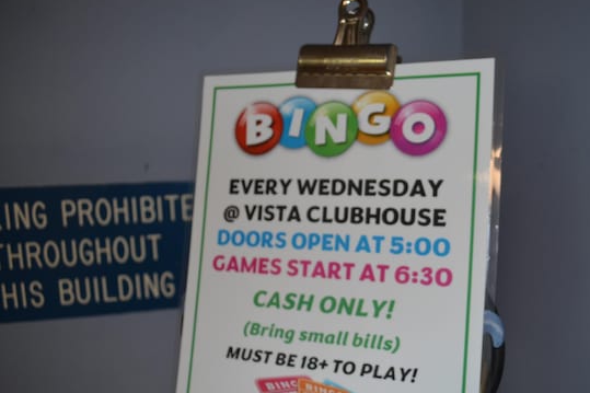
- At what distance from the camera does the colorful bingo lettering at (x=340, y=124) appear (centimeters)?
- ~53.8 cm
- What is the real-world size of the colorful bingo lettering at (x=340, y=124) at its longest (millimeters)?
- ~156 mm
